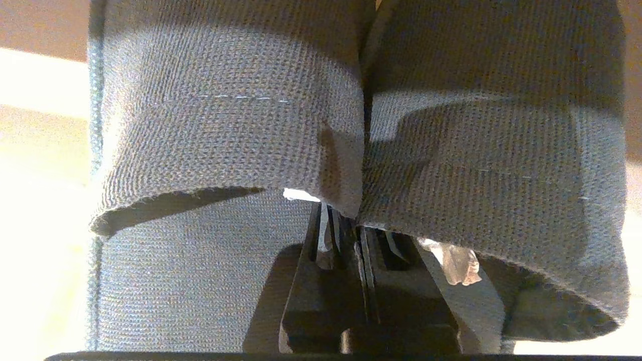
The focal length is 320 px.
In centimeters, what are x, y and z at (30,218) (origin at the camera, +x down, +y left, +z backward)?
(2.8, 22.3, -24.3)

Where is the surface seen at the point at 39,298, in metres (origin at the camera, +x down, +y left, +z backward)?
(0.088, 0.215, -0.243)

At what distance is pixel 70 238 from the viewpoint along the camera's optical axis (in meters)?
0.241

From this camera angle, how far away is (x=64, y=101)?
175 millimetres

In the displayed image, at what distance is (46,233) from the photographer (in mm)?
243

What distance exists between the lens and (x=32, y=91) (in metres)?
0.176

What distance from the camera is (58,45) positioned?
177mm

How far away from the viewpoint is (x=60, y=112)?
175mm

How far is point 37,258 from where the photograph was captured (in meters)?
0.243

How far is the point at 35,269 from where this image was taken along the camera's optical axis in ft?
0.799

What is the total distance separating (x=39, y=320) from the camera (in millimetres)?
243

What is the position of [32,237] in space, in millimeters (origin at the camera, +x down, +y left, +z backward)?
(42, 221, -243)
